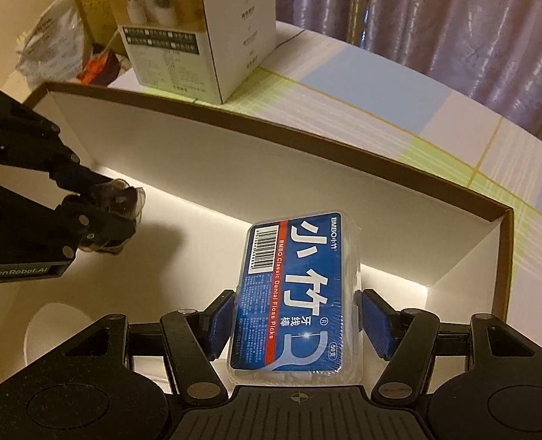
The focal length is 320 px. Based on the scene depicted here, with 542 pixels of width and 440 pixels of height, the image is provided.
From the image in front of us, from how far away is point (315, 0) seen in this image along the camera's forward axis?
113.2 cm

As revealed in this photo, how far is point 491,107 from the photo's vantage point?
104.3 cm

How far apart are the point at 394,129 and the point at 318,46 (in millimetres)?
171

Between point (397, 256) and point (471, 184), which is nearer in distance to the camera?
point (397, 256)

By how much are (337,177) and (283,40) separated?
31.7 centimetres

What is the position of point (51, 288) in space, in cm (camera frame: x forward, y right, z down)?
(23.8, -19.6, 6.0)

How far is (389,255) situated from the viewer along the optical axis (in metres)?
0.205

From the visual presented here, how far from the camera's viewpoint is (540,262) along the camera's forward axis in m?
0.220

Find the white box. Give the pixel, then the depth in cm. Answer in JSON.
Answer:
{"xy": [221, 161], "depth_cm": 19.8}

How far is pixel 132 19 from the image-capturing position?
0.884 ft

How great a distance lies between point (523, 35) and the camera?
73.1 centimetres

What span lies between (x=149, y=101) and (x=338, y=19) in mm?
1289

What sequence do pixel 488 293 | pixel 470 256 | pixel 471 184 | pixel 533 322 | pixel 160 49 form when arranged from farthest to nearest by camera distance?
pixel 160 49 > pixel 471 184 > pixel 533 322 > pixel 470 256 > pixel 488 293

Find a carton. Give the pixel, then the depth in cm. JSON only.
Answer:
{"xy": [195, 21], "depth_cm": 24.5}

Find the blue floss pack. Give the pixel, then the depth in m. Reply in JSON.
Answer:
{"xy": [295, 296], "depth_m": 0.119}

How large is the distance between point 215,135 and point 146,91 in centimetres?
24.7

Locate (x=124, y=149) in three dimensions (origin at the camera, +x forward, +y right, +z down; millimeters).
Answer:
(245, -121, -57)

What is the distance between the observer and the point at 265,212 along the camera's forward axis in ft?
0.752

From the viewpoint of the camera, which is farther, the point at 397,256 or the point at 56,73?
the point at 56,73

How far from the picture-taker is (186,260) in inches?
9.77
